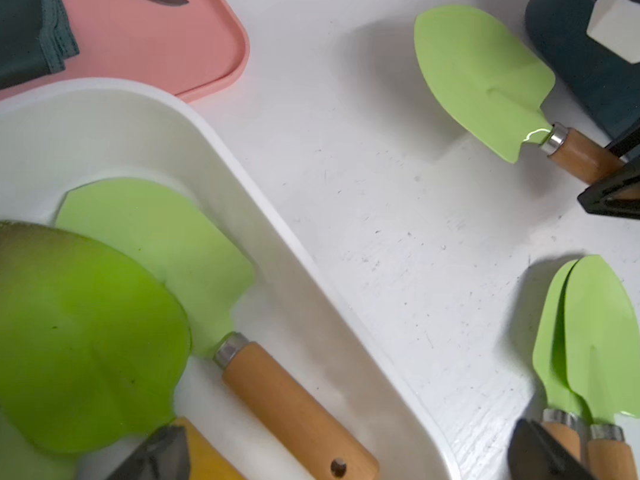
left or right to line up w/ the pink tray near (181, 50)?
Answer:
The answer is left.
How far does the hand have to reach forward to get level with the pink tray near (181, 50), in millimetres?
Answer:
216 mm in the pointing direction.
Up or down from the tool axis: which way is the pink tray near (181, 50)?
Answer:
You'd move up.
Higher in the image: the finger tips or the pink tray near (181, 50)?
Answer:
The pink tray near (181, 50) is higher in the image.
